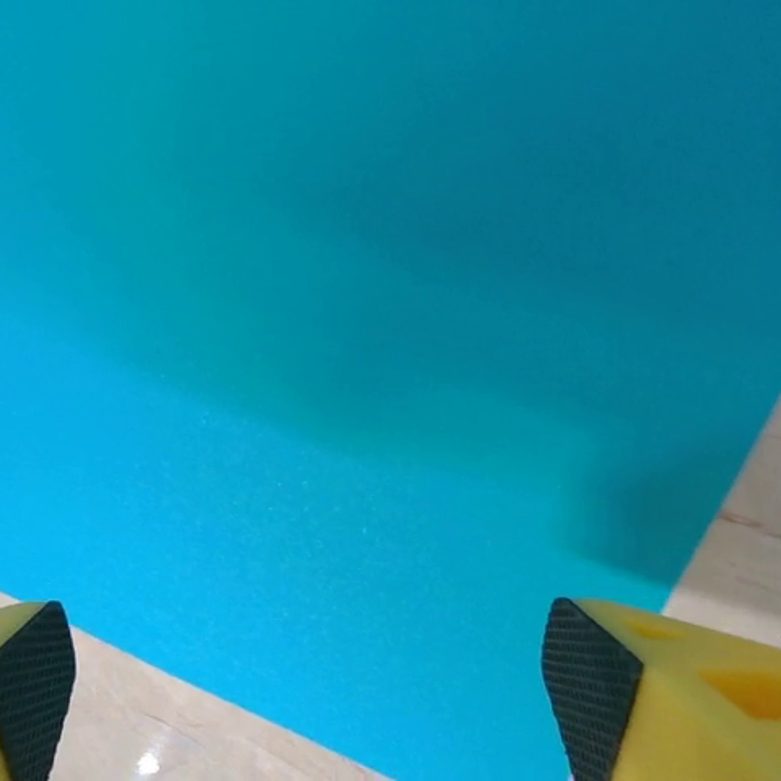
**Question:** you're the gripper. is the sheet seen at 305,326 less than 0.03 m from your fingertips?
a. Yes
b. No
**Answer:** b. No

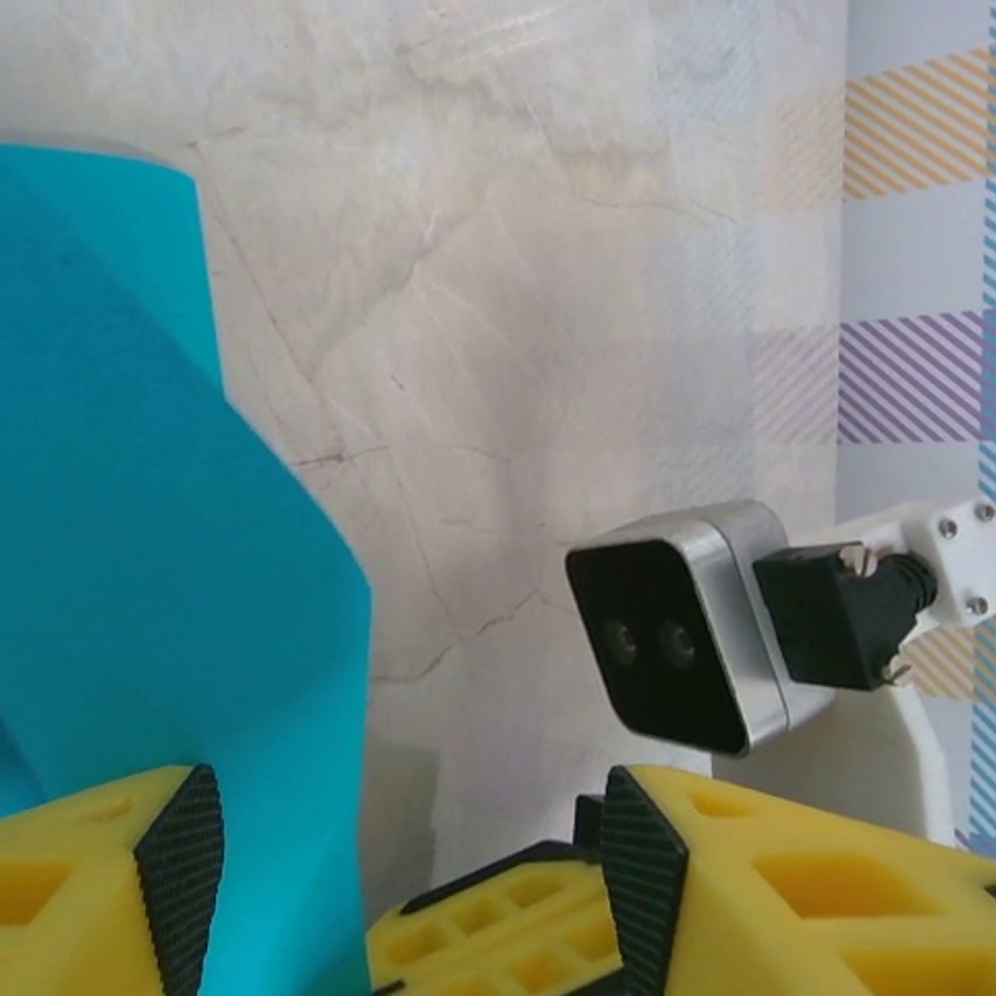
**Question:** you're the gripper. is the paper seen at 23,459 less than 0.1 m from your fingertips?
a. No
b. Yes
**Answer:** b. Yes

